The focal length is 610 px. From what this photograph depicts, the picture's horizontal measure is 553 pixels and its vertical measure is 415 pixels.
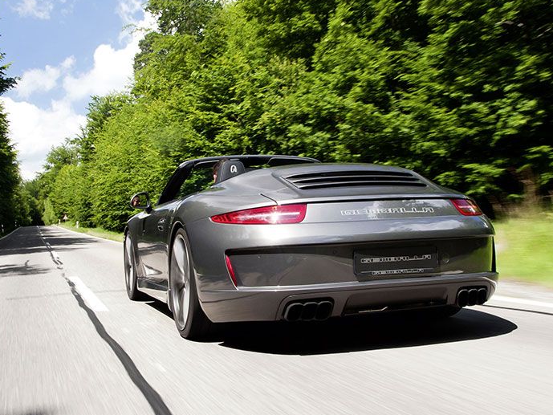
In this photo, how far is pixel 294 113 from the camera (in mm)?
14957

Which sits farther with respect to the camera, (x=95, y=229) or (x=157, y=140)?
(x=95, y=229)

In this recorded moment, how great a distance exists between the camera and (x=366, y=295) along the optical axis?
3752mm

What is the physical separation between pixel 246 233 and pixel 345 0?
567 inches

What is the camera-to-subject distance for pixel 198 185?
5.52m

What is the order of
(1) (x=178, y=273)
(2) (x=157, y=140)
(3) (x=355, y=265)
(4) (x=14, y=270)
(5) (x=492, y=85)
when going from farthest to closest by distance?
(2) (x=157, y=140) → (4) (x=14, y=270) → (5) (x=492, y=85) → (1) (x=178, y=273) → (3) (x=355, y=265)

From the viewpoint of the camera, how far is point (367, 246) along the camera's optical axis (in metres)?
3.81

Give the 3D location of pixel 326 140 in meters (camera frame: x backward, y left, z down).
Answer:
(-13.58, -1.10, -1.48)

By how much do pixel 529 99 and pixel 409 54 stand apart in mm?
3618

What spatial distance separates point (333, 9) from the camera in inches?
713

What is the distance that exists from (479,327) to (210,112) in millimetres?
15427

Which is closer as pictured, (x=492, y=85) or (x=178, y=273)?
(x=178, y=273)

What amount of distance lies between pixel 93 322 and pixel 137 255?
1238 millimetres

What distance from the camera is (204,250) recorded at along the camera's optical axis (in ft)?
13.8

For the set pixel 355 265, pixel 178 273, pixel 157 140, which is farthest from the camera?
pixel 157 140

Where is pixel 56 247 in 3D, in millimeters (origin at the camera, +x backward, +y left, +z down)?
(-22406, 8052, 1464)

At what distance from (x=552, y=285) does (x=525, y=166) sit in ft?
16.0

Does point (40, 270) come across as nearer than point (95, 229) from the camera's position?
Yes

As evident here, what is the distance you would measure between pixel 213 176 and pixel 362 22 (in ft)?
38.7

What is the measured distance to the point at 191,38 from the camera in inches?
1114

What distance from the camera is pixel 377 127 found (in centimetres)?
1245

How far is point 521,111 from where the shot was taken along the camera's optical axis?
10356 mm

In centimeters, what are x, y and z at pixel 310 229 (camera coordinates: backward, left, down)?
(-379, -21, 13)
